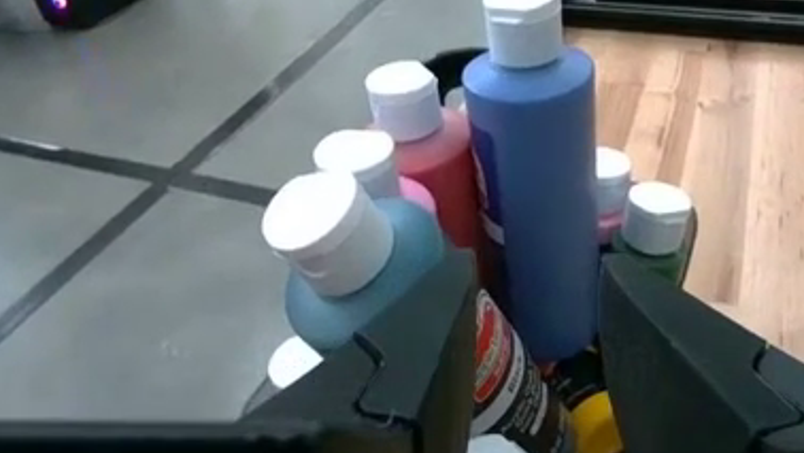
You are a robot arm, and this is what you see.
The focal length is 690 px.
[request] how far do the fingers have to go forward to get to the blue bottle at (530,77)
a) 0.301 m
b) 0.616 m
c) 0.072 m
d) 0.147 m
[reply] d
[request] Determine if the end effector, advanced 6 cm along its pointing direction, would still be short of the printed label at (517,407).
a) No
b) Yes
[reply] b
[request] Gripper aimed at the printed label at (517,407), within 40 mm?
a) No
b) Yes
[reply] a
